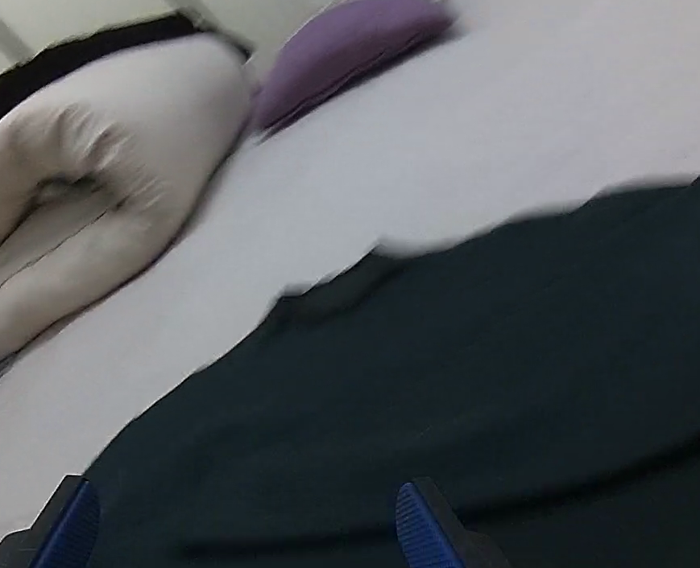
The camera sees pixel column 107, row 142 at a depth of 66.3 cm.
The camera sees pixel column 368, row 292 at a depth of 38.6 cm.
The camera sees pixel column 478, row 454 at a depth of 22.3 cm.
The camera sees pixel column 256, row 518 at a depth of 24.9 cm.
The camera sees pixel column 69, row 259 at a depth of 76.2 cm.
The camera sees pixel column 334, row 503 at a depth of 23.7 cm.
